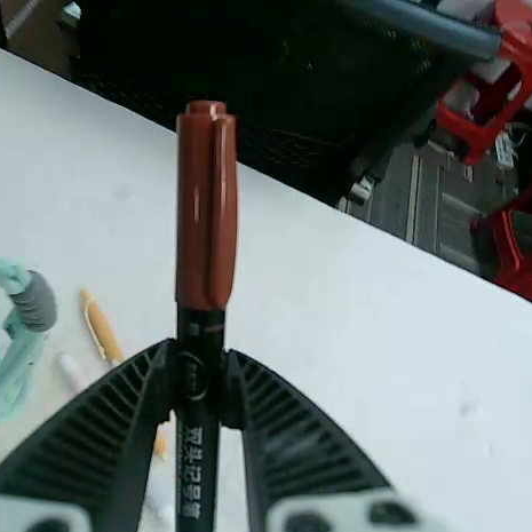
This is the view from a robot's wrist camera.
Let me know the length of the brown cap near x=206, y=130.

5 cm

Guess how far the brown cap near x=206, y=130 is from the lens.

11 cm

